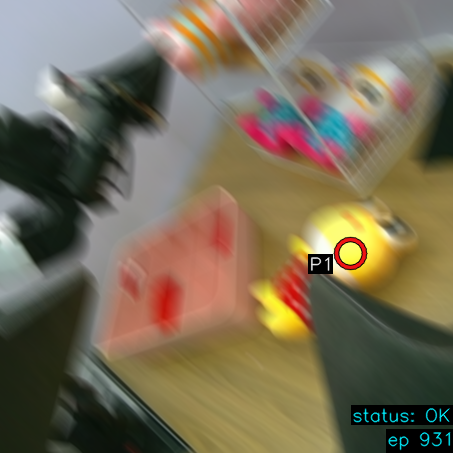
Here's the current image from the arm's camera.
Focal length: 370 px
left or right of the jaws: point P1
Right.
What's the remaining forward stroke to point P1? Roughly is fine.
Approx. 0.17 m.
